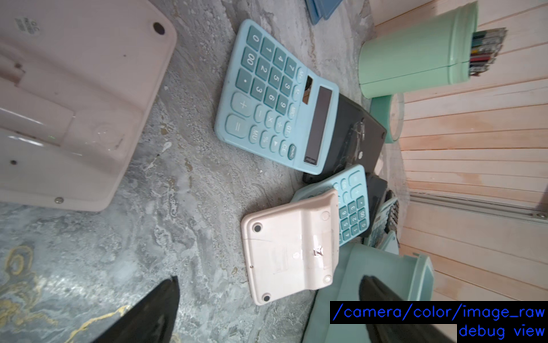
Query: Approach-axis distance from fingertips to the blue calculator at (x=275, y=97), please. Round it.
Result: About 6 inches
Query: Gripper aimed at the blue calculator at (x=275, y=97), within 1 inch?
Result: No
